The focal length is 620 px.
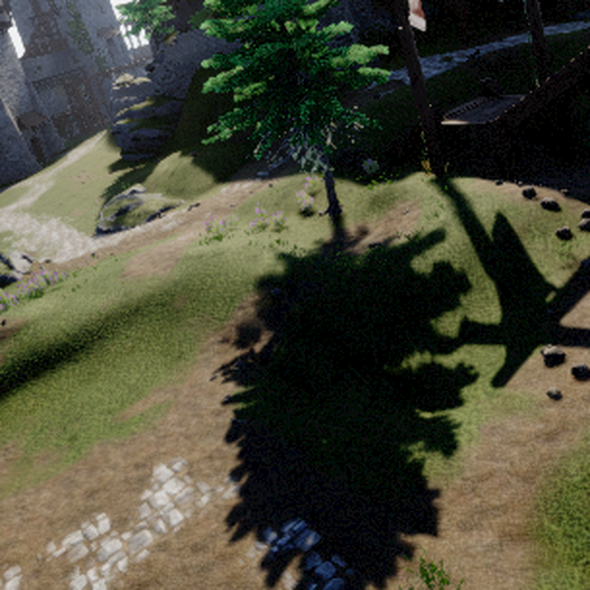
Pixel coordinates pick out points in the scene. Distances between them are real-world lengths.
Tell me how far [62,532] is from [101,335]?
23.2 feet

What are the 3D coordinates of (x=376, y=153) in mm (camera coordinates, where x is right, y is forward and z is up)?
(3004, 22995, 5429)

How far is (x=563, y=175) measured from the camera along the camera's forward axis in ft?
62.8

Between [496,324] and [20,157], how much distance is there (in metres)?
51.3

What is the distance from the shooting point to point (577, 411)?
9.87 metres

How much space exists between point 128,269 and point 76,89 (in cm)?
5921

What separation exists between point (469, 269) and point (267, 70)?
25.2ft

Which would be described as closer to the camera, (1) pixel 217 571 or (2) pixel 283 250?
(1) pixel 217 571

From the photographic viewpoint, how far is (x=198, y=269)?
1861 centimetres

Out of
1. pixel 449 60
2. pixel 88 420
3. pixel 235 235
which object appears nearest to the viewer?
pixel 88 420

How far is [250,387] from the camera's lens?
45.3ft

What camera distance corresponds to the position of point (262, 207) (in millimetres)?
21815

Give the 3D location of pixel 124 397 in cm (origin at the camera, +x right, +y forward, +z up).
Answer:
(-411, 1521, -230)

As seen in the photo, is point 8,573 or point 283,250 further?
point 283,250

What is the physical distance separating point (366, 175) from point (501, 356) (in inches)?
446

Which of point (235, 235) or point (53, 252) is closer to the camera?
point (235, 235)

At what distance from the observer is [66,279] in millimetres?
21588

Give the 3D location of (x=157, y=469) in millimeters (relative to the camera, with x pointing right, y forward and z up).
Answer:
(-2600, 12130, -3073)

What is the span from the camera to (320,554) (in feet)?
30.4

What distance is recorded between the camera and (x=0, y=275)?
84.2 feet

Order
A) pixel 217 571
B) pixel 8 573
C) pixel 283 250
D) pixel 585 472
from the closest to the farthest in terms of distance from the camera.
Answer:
pixel 585 472 < pixel 217 571 < pixel 8 573 < pixel 283 250

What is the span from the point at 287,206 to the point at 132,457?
1214 centimetres

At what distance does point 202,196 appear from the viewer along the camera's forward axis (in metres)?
29.7
